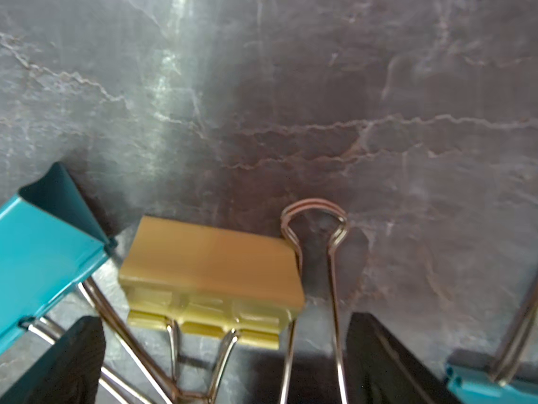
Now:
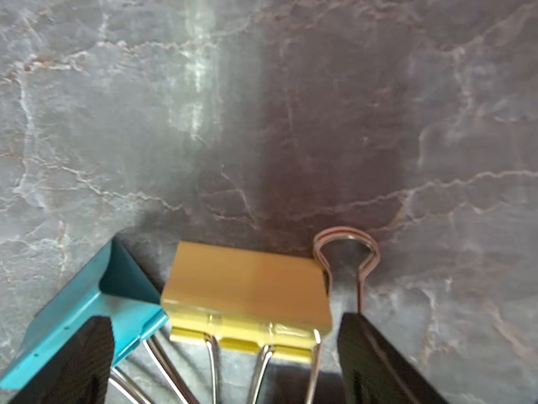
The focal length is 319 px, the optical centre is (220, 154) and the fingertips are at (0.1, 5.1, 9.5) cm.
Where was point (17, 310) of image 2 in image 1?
out of view
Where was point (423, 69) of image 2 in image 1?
out of view
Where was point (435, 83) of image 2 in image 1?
[415, 8]
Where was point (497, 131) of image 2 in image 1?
[465, 72]
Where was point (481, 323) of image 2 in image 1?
[413, 272]
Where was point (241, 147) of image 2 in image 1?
[200, 40]
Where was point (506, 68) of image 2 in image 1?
[486, 7]
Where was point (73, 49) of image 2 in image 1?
out of view
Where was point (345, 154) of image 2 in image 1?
[311, 70]
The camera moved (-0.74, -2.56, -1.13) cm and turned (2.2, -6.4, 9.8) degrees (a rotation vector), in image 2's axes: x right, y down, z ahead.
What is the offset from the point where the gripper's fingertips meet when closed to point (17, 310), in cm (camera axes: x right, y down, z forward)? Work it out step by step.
Match in image 1: out of view, so can't triangulate
Depth: about 13.0 cm
Right of the camera: about -8.3 cm
Down from the camera: about 5.9 cm
Offset = (right, down, depth) - fingertips = (-8.3, 5.9, 13.0) - (0.1, 5.1, 9.5) = (-8.4, 0.8, 3.5) cm
Between the fingers? no
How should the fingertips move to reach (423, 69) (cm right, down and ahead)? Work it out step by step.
Match in image 1: out of view, so can't triangulate
Depth: about 9.9 cm
Right of the camera: about 6.3 cm
Down from the camera: about -2.5 cm
Offset = (right, down, depth) - fingertips = (6.3, -2.5, 9.9) - (0.1, 5.1, 9.5) = (6.2, -7.6, 0.4) cm
Between the fingers? no
